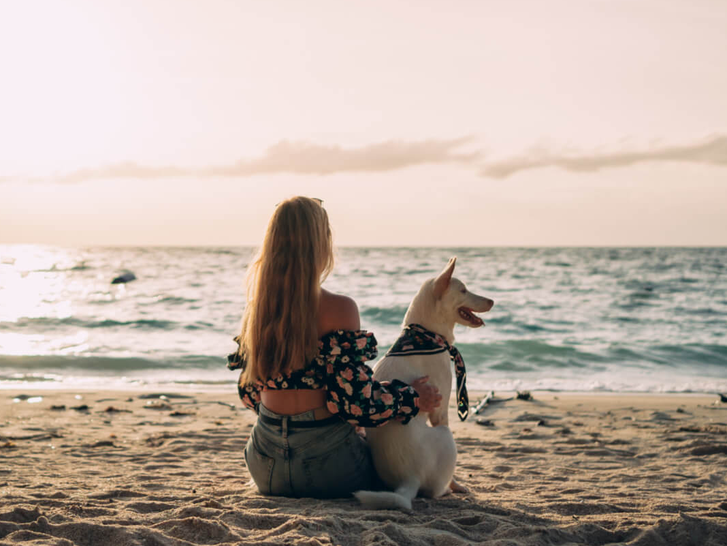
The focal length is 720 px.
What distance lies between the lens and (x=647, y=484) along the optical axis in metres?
4.84

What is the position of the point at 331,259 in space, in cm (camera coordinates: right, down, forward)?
(-18, -7, 390)

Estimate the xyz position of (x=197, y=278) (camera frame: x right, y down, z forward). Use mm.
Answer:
(-7025, 233, 30452)

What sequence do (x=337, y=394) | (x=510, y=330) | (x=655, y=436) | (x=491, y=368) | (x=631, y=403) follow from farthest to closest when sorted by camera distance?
(x=510, y=330) > (x=491, y=368) > (x=631, y=403) > (x=655, y=436) > (x=337, y=394)

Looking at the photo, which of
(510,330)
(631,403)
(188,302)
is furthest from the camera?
(188,302)

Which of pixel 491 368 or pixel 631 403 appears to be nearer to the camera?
pixel 631 403

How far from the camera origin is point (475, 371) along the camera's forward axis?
40.4 ft

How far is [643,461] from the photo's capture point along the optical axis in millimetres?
5622

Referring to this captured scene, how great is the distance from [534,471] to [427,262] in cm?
3934

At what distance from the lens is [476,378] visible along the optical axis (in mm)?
11713

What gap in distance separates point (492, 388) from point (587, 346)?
14.7ft

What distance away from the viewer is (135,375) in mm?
11525

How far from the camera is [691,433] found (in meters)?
6.75

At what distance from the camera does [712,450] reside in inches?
231

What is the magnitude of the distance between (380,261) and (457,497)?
41.1 metres

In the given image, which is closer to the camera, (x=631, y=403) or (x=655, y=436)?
(x=655, y=436)

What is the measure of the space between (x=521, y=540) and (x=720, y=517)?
123 cm

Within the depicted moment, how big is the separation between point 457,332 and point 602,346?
301 centimetres

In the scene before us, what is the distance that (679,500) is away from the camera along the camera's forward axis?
14.0ft

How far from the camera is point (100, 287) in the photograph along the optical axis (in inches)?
1112

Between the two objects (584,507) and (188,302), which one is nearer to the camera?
(584,507)

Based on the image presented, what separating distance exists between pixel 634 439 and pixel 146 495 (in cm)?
440

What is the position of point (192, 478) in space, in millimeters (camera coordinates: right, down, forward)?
(-1167, 1404, 4935)
